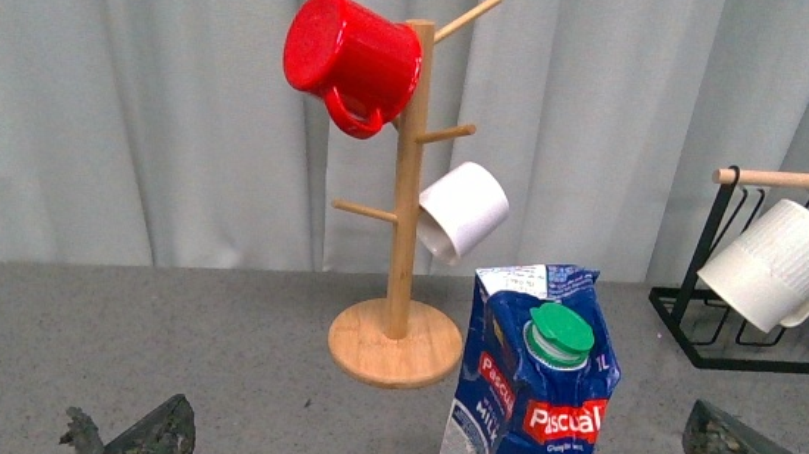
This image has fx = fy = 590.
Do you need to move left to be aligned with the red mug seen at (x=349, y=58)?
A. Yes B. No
A
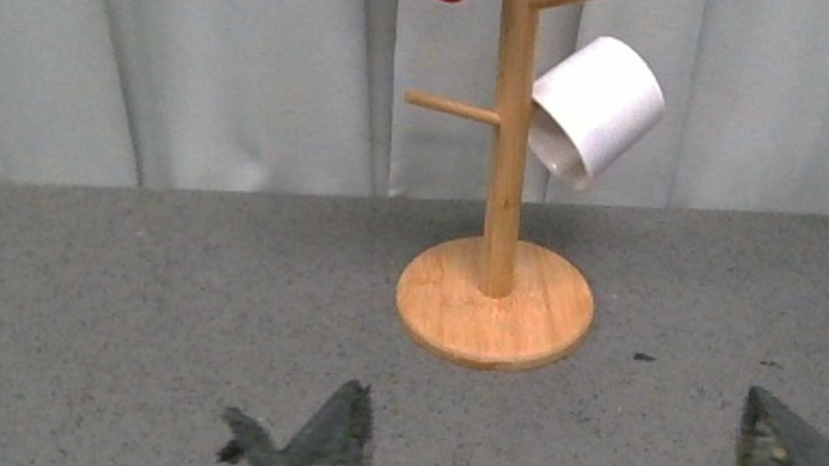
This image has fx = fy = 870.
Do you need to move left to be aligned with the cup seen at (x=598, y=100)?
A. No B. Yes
A
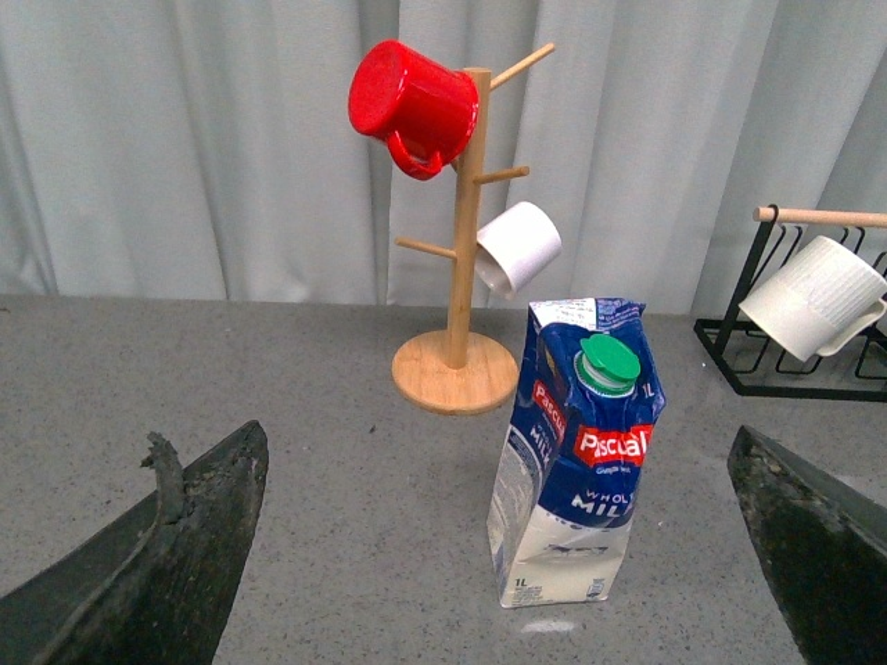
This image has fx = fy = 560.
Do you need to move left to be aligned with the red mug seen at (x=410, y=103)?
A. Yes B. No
A
